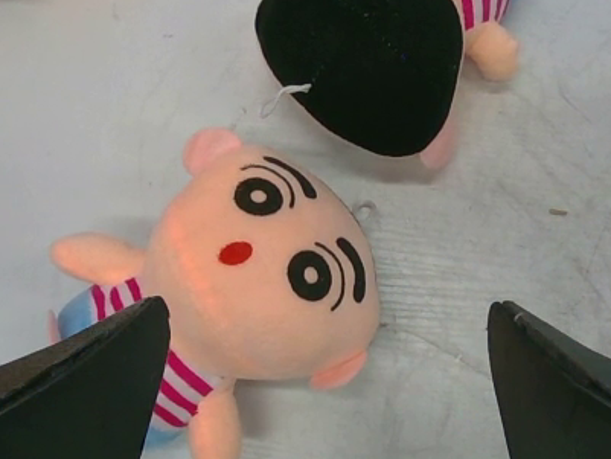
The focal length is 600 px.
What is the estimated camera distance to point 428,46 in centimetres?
28.5

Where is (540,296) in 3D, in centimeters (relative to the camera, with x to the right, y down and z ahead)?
(13.6, 3.9, 33.6)

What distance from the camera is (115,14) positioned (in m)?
0.407

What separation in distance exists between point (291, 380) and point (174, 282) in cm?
11.2

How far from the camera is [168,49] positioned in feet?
1.303

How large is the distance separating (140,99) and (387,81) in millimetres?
178

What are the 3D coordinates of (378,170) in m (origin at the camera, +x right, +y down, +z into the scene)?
(0.045, -0.036, 0.363)

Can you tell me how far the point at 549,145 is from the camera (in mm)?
353

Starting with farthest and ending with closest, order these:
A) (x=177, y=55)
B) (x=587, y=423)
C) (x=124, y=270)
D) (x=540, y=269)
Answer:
1. (x=177, y=55)
2. (x=540, y=269)
3. (x=124, y=270)
4. (x=587, y=423)

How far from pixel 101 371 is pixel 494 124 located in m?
0.304

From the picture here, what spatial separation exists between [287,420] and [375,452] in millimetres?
53

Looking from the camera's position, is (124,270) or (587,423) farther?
(124,270)

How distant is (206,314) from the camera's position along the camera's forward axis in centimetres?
25.9

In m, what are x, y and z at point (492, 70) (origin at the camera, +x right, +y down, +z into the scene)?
(0.110, -0.093, 0.344)

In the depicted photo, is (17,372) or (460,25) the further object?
(460,25)

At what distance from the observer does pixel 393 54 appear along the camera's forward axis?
0.929ft

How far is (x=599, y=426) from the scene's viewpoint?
8.1 centimetres

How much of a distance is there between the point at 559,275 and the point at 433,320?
7.8 centimetres

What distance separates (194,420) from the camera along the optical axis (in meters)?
0.291

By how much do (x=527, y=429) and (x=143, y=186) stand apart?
0.309 metres

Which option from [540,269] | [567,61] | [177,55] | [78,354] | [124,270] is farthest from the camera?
[177,55]

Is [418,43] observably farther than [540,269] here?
No

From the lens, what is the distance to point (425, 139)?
0.314 m
